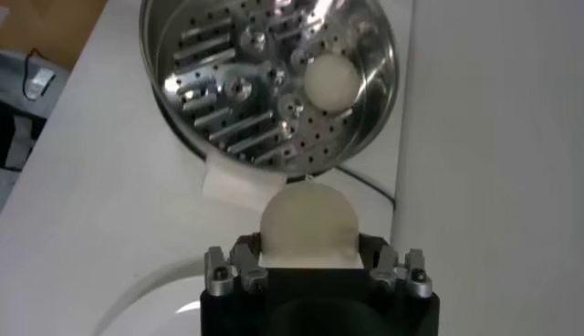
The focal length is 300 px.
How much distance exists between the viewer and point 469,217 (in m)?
0.407

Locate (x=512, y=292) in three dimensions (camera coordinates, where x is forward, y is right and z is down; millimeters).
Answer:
(326, 239, 136)

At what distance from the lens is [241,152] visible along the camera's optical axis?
0.366 m

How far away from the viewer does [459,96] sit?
1.606 ft

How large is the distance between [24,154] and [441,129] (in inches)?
42.21

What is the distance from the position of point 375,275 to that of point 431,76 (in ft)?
1.768

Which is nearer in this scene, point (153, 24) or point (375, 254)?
point (375, 254)

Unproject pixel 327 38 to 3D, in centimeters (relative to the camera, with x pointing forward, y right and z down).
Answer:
(42.9, 4.6, -18.8)

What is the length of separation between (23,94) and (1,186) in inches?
12.95

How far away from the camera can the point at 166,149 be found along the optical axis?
484mm

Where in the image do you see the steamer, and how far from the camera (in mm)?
(219, 100), 371 mm

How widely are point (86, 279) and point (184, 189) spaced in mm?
179

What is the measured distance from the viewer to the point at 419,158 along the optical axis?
0.548 metres

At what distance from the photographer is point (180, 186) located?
476 millimetres

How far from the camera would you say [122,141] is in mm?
469

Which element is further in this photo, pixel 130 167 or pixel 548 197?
pixel 130 167

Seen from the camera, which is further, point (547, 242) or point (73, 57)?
point (73, 57)

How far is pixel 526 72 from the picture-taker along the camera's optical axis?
0.379 metres
